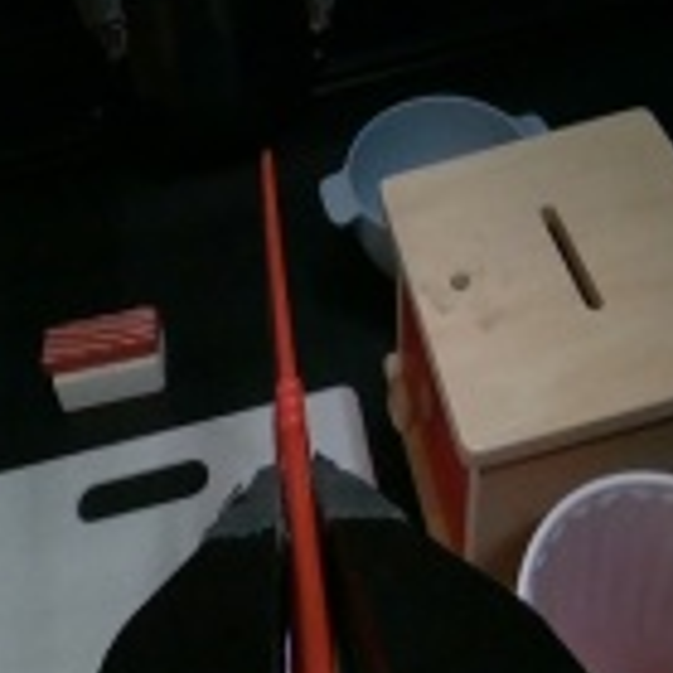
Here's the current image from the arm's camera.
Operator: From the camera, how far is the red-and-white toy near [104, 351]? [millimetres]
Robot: 470 millimetres
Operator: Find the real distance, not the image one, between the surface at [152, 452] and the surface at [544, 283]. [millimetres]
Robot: 244 millimetres
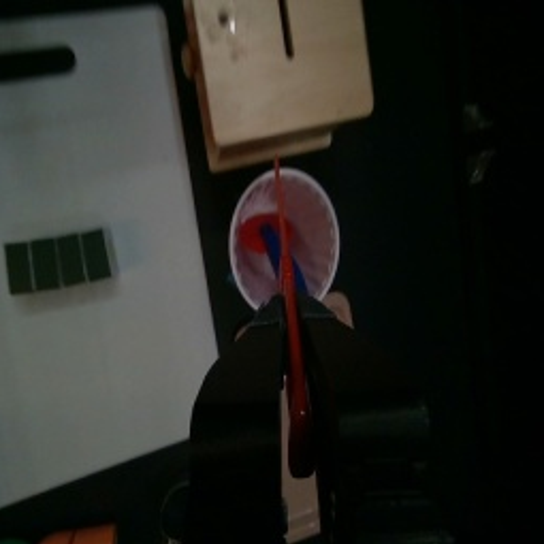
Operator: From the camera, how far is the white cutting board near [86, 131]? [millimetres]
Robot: 350 millimetres
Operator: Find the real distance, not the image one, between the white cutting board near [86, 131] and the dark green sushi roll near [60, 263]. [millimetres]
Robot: 108 millimetres
